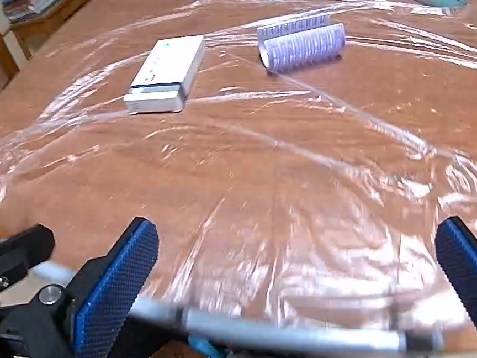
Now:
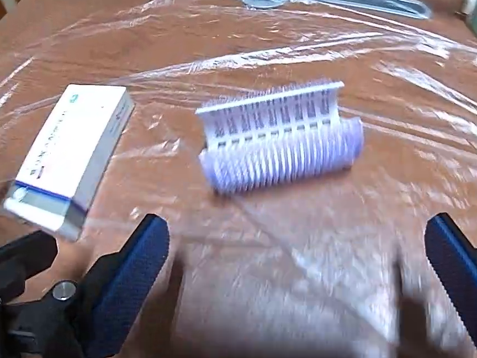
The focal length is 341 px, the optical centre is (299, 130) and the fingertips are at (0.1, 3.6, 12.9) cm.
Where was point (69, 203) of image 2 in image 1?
[179, 86]
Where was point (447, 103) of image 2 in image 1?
[396, 29]
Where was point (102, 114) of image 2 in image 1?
[190, 48]
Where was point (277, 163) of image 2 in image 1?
[303, 46]
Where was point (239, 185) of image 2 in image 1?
[282, 65]
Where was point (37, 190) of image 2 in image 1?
[153, 85]
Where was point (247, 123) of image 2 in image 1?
[285, 31]
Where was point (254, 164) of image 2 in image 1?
[291, 47]
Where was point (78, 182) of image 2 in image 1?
[184, 76]
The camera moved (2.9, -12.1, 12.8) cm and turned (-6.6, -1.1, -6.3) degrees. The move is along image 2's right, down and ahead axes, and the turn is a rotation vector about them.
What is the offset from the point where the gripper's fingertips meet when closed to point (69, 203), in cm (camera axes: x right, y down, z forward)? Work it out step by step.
In image 1: (179, 86)
Lens distortion: too large to triangulate
Estimated depth ≈ 14.9 cm
Right of the camera ≈ -12.3 cm
Down from the camera ≈ 3.9 cm
Offset = (right, down, depth) - fingertips = (-12.3, 3.9, 14.9) - (0.1, 3.6, 12.9) = (-12.4, 0.3, 2.0) cm
Between the fingers? no
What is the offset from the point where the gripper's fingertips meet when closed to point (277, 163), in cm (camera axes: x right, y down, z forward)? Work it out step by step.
In image 1: (303, 46)
Lens distortion: small
With the camera's turn undone = (303, 46) rotated by (6.6, 1.1, 6.3) degrees = (322, 4)
Parallax in y = 4 - 163 = -159 px
Pixels from centre = 4 - 130 = -126 px
Depth = (focal length × move down - pixels from centre × move ahead) / parallax = (341 × (-12.1) - (-126) × 12.8) / (-159) = (-4126.1 - (-1612.8)) / (-159) = -2513.3 / (-159) = 15.8 cm
Right of the camera = (x - centre x) × depth / focal length = (277 - 299) × 15.8 / 341 = -1.0 cm
Down from the camera = (y - centre y) × depth / focal length = (163 - 130) × 15.8 / 341 = 1.5 cm
Offset = (right, down, depth) - fingertips = (-1.0, 1.5, 15.8) - (0.1, 3.6, 12.9) = (-1.1, -2.1, 2.9) cm
Between the fingers? no
